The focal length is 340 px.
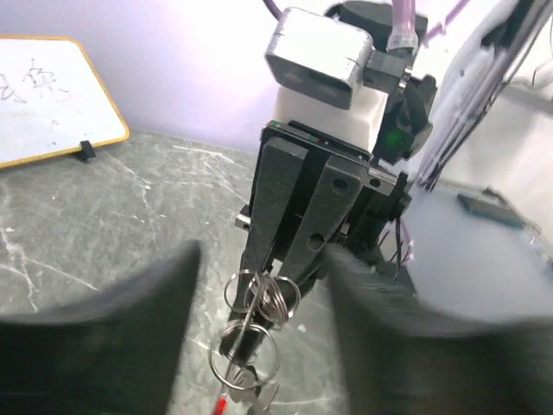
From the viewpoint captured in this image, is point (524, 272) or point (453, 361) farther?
point (524, 272)

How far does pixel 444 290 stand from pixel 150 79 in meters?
0.690

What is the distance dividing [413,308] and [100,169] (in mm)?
589

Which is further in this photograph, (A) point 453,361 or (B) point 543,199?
(B) point 543,199

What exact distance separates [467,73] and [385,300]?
706 mm

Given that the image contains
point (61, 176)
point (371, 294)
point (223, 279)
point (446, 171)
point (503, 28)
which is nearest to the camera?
point (371, 294)

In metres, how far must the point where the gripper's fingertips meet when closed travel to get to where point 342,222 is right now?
0.050

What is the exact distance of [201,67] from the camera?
69.1 centimetres

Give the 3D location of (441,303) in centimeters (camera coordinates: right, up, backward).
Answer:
(26.1, -14.8, -52.7)

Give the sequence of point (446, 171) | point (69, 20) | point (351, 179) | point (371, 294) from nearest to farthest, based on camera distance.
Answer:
1. point (371, 294)
2. point (351, 179)
3. point (69, 20)
4. point (446, 171)

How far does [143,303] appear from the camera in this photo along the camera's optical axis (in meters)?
0.084

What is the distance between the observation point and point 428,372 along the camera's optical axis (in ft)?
0.170

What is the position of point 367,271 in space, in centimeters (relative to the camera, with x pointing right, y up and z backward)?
(2.9, -1.9, -10.6)

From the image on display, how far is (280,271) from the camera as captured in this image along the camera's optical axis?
0.187 meters

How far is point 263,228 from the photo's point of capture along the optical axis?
186 mm

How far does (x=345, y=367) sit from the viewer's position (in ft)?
0.321

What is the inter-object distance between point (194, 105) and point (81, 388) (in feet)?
2.424

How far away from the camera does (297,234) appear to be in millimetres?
182

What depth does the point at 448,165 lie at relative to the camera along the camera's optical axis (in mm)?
996

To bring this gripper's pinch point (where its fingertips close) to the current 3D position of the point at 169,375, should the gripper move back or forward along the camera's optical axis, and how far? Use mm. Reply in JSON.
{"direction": "back", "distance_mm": 45}

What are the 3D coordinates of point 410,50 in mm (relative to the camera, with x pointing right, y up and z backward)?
(59, 69, -146)

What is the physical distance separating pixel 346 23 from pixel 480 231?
2.486ft

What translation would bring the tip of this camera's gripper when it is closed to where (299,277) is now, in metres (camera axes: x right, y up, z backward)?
(0.012, -0.018, -0.036)

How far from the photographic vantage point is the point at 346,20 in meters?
0.145

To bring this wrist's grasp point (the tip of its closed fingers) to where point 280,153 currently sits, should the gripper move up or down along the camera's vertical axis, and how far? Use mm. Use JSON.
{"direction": "up", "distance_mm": 48}

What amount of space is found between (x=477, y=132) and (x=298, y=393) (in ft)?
2.945

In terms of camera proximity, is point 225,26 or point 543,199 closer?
point 225,26
